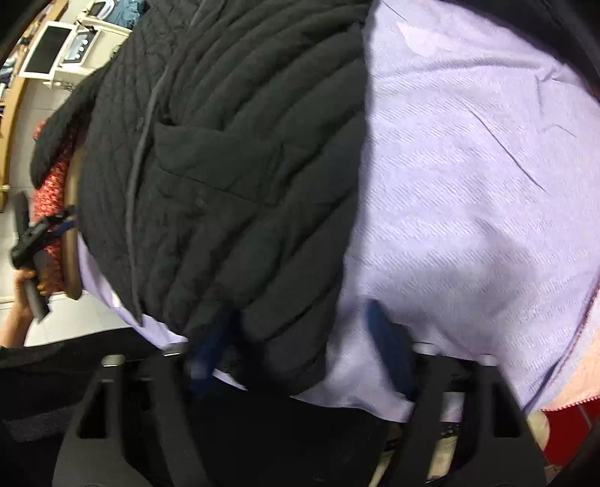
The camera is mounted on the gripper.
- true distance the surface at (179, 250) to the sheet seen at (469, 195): 0.166 m
